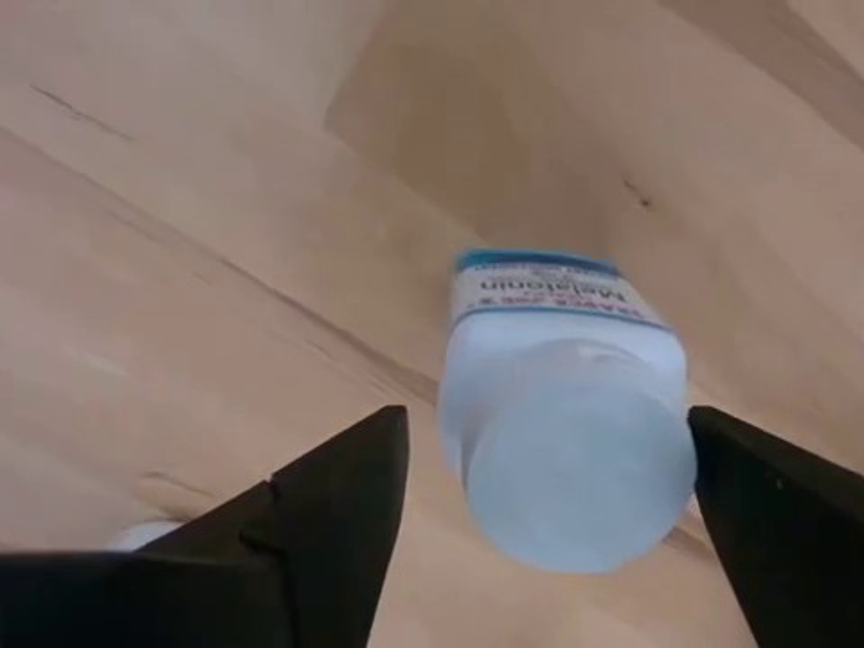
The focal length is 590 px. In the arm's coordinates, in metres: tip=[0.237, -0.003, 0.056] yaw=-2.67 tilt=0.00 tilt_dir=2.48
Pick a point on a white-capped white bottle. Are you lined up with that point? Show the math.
White-capped white bottle: pixel (569, 450)
Going straight down, the gripper lands at: (554, 426)
Offset right in the image ~ 0.001 m
Offset up in the image ~ 0.005 m (measured in the arm's xy plane; from this camera angle, the point appears below the landing spot)
Image right, in the arm's axes = (cos(yaw), sin(yaw)) = (cos(-2.67), sin(-2.67)) = (-0.891, -0.454)
Image up, in the arm's axes = (-sin(yaw), cos(yaw)) = (0.454, -0.891)
Move = offset right * image right + offset up * image up = 0.001 * (-0.891, -0.454) + 0.005 * (0.454, -0.891) = (0.001, -0.005) m
New position = tip + move = (0.237, -0.003) + (0.001, -0.005) = (0.238, -0.008) m
Distance to move = sqrt(0.001**2 + (-0.005)**2) = 0.005 m
Lined up (within 0.02 m)? 0.005 < 0.02, so yes
